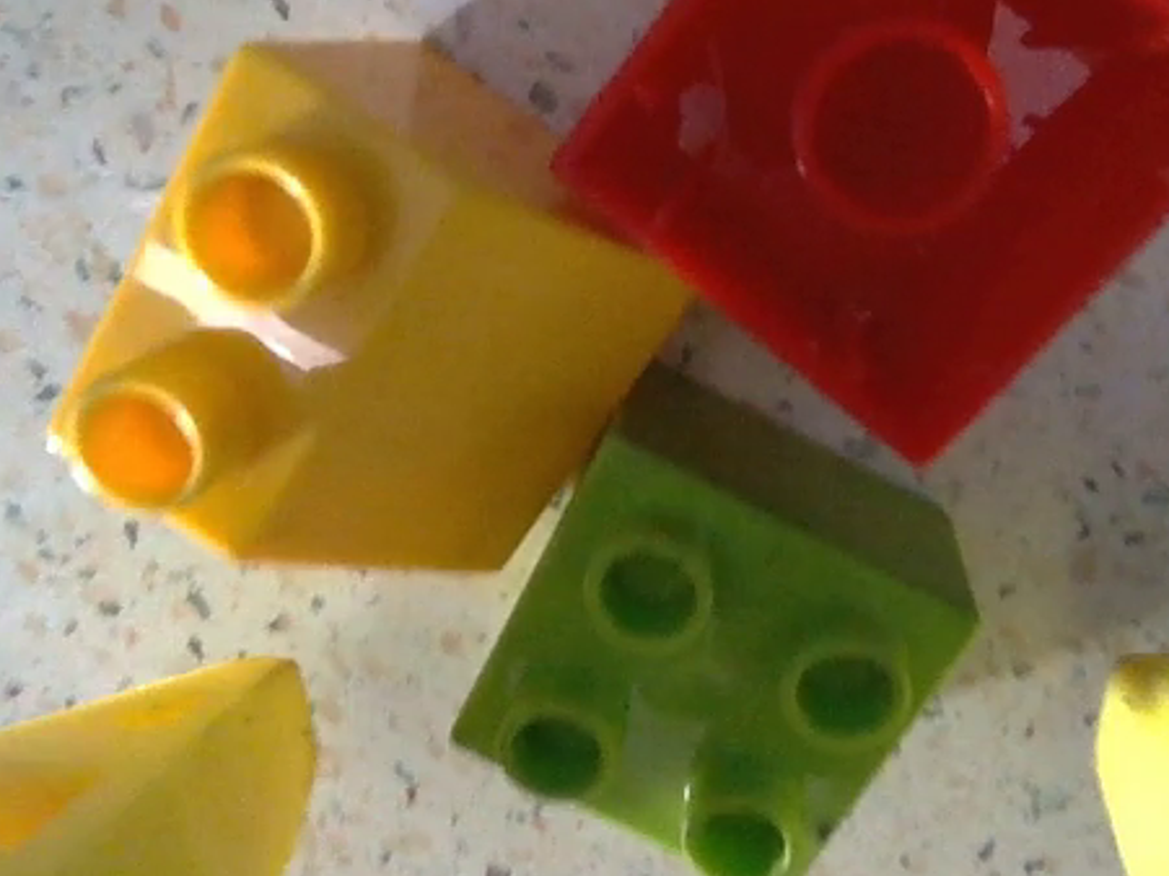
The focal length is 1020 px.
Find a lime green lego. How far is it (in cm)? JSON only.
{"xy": [711, 685], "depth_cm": 7.8}
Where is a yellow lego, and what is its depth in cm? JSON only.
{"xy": [351, 351], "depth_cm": 6.3}
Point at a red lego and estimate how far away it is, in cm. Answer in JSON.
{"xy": [918, 99], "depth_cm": 6.3}
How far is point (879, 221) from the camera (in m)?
0.064
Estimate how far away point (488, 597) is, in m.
0.100
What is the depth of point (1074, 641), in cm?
9.5
